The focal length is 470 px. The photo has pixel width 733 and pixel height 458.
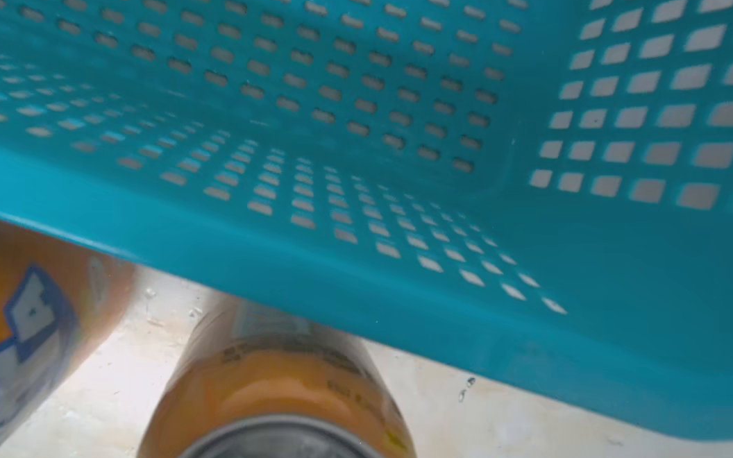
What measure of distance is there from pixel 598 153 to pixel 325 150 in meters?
0.094

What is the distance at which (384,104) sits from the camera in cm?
19.0

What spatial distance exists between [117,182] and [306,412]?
5.6 centimetres

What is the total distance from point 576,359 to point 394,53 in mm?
125

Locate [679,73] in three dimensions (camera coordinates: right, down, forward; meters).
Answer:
(0.090, -0.043, 0.156)

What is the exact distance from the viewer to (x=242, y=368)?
9.6 centimetres

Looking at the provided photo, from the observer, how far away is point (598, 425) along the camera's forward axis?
0.228 meters

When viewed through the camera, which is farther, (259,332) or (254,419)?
(259,332)

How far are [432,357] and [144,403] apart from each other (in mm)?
146

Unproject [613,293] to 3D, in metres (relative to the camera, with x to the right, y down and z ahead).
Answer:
(0.066, 0.016, 0.143)

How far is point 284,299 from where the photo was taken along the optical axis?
94 mm

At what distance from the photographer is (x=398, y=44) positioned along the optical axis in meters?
0.187

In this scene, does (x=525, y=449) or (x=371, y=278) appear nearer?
(x=371, y=278)

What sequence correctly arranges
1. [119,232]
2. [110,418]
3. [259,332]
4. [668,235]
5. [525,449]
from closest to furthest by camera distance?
[119,232] → [259,332] → [668,235] → [110,418] → [525,449]

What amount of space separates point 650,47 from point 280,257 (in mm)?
142

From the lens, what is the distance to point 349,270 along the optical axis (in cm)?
9.6

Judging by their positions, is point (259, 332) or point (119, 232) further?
point (259, 332)

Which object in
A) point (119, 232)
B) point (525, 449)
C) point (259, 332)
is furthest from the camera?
point (525, 449)

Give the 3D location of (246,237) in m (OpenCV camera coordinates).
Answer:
(-0.025, 0.002, 0.091)

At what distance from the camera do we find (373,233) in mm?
120

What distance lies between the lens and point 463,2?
0.190 metres

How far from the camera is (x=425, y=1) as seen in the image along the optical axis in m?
0.188
